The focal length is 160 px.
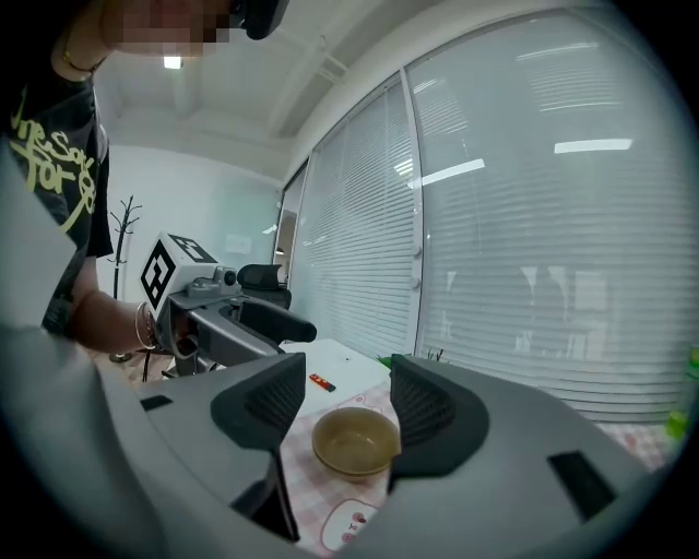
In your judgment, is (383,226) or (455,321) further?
(383,226)

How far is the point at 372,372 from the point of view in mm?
440

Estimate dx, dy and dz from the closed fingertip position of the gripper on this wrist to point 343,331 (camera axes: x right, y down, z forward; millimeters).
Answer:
(-29, 198, 614)

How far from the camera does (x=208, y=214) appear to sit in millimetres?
1498

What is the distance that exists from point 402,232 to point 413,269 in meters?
0.148

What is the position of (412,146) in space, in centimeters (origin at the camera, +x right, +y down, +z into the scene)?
(23.1, -49.2, 50.9)

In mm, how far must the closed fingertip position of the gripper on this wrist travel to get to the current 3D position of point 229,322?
92

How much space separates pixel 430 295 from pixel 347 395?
0.346 m

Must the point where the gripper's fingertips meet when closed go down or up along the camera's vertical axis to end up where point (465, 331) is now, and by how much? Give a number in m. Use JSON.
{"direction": "down", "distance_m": 0.090}

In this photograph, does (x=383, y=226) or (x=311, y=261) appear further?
(x=311, y=261)

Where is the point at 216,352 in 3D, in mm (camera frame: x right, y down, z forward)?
(-99, 56, 94)

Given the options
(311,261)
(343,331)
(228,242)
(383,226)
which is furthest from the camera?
(228,242)

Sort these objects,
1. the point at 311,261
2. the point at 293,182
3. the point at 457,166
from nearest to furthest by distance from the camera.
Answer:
the point at 457,166
the point at 311,261
the point at 293,182

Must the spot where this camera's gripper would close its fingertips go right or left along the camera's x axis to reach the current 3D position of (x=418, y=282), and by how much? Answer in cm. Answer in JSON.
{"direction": "right", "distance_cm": 19.9}

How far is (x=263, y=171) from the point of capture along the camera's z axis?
1.930 m

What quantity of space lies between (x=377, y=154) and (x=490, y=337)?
84.9cm

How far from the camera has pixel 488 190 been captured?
33.5cm

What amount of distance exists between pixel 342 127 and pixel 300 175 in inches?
34.23

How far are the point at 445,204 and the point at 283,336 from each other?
20.78 inches

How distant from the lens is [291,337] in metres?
0.195

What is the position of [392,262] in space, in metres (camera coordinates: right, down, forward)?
(0.144, -0.047, 0.562)

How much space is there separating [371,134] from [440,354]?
3.376 feet

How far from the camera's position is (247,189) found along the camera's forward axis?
5.874ft

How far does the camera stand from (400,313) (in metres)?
0.514

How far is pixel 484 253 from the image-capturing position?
347 mm

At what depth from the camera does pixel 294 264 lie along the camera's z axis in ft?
4.124

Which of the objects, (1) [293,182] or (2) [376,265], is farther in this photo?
(1) [293,182]
